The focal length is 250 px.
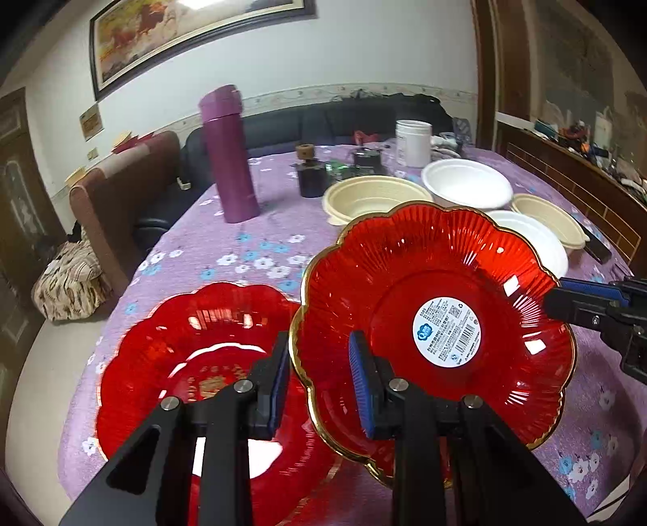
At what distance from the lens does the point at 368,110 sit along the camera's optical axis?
131.6 centimetres

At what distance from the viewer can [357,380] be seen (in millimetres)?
90

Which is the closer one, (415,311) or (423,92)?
(415,311)

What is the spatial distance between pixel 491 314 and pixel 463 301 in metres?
0.023

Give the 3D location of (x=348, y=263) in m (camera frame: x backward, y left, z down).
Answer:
(-0.143, -0.015, -0.005)

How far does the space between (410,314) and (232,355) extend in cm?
15.6

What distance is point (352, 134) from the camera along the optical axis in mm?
1358

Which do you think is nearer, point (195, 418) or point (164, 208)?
point (195, 418)

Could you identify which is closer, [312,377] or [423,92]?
[312,377]

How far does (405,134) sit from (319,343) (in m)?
0.540

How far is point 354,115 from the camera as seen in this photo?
4.348 ft

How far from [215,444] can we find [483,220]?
181mm

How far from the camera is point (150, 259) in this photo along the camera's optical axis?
0.331m

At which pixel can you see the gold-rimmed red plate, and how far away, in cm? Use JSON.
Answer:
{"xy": [437, 324], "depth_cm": 13.3}

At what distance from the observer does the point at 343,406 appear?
4.09 inches

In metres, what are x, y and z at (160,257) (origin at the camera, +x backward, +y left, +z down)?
(-0.330, 0.255, -0.024)

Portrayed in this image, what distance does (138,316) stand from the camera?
0.242m

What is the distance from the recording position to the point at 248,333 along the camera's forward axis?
20.9 cm
